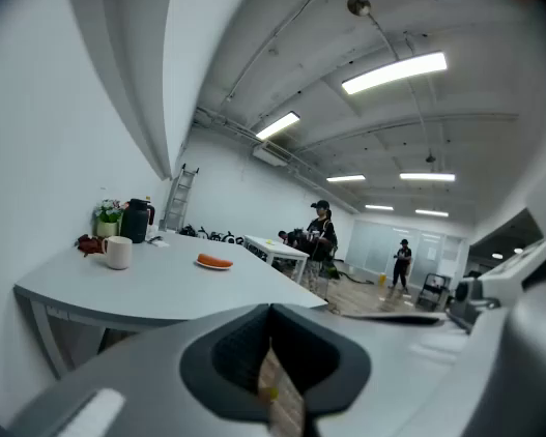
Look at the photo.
Input: Give the depth of the food seen at (213, 262) relative to the camera. Roughly is fine. Spell it out.
Output: sixty-six centimetres
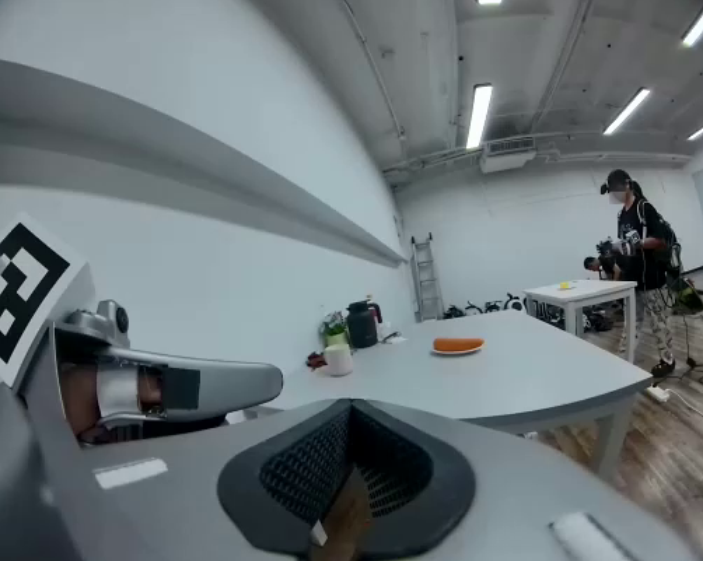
Input: Give the depth of the food seen at (458, 344) relative to the camera. Roughly is fine. Spell it out.
Output: sixty-two centimetres
